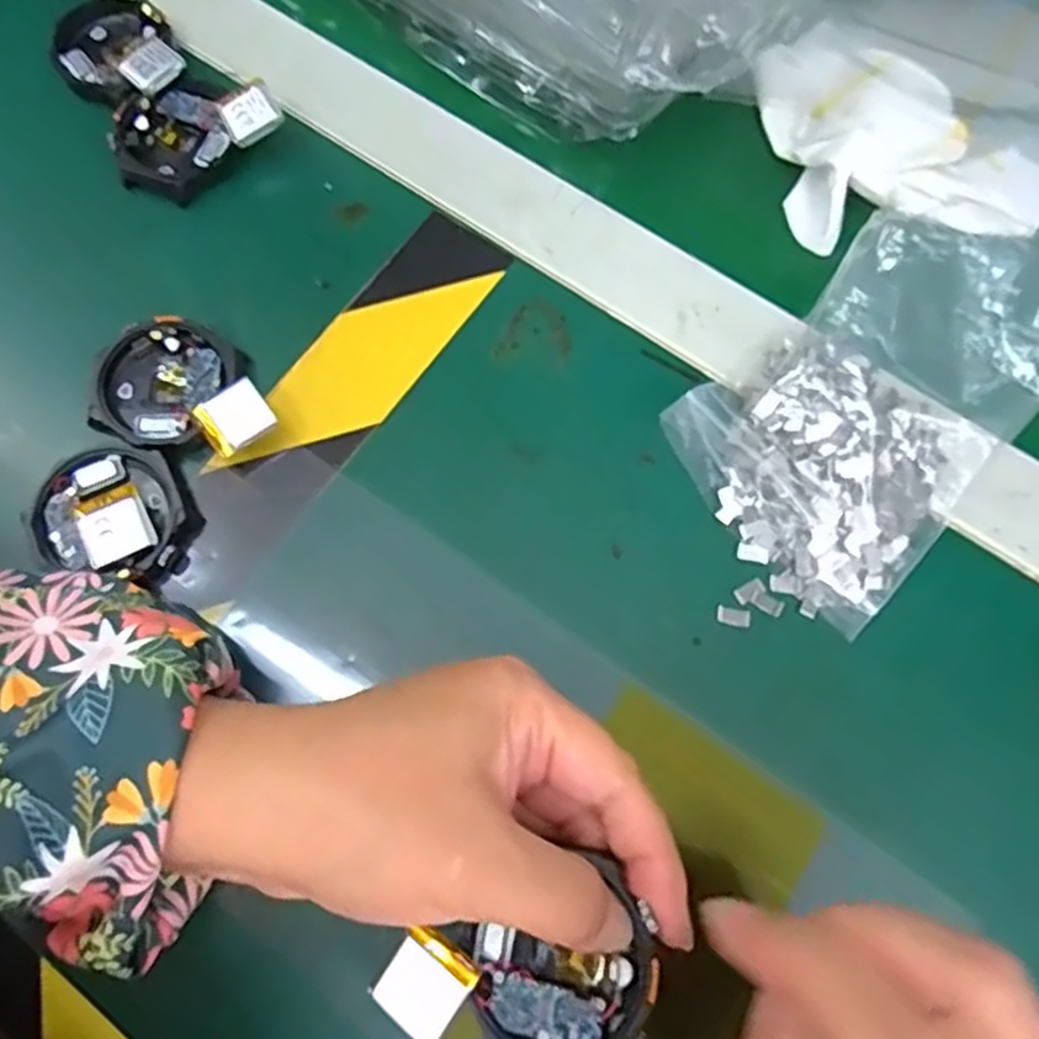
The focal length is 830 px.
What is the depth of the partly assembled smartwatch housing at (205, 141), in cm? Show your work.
Endpoints: (132, 187), (259, 81)
Actual span: about 6.7 cm
Span in the image = sqrt((259 - 132)^2 + (187 - 81)^2) = 165 px
Depth = focal length * actual span / span in the image = 830 * 6.7 / 165 = 33.7 cm
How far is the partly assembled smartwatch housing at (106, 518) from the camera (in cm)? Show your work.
Endpoints: (29, 520), (205, 521)
Actual span: about 6.0 cm
Span in the image = sqrt((205 - 29)^2 + (521 - 520)^2) = 176 px
Depth = focal length * actual span / span in the image = 830 * 6.0 / 176 = 28.3 cm
